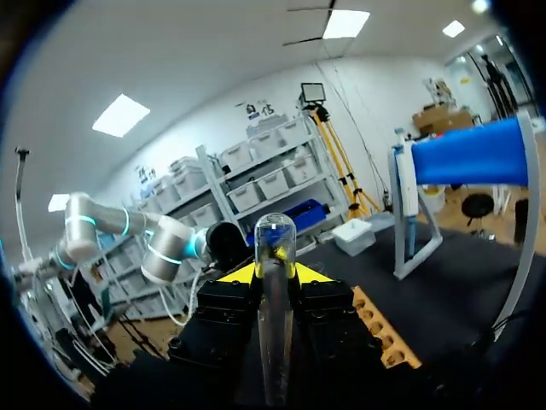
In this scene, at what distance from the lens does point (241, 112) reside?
2.28 meters

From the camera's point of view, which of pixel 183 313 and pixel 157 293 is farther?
pixel 157 293

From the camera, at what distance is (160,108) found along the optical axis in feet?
5.87

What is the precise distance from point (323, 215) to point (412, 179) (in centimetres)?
159.5

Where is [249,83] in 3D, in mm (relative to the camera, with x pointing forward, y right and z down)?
(2250, -403, -1718)

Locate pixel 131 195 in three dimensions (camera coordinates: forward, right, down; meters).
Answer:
(1.795, -1.899, -0.055)

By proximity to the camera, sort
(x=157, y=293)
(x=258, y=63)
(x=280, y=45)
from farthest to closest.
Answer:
1. (x=157, y=293)
2. (x=258, y=63)
3. (x=280, y=45)

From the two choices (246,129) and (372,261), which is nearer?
(372,261)

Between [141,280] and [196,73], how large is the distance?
10.635ft

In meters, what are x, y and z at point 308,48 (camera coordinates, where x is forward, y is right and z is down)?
(1.830, 0.443, -2.112)

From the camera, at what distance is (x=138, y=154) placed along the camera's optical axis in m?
2.29

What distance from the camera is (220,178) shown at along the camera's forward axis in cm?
179.5

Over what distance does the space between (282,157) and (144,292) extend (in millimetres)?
2852

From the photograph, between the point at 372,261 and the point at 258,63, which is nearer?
the point at 372,261

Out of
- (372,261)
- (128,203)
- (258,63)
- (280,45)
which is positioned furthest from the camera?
(128,203)

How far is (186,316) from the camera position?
1869 millimetres

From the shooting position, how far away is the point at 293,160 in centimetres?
172.8

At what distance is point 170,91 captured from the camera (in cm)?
161.7

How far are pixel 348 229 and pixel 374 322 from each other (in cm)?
40.7

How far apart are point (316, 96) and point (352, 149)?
1.08 meters

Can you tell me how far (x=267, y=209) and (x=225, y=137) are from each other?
3.730 feet

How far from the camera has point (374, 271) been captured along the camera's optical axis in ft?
1.25

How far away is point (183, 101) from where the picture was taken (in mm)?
1957
